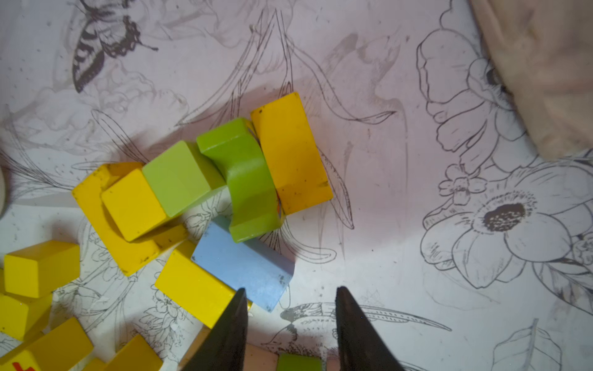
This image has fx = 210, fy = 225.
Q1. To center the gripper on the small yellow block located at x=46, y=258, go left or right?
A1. left

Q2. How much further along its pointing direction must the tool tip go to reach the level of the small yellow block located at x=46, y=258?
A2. 3.7 cm

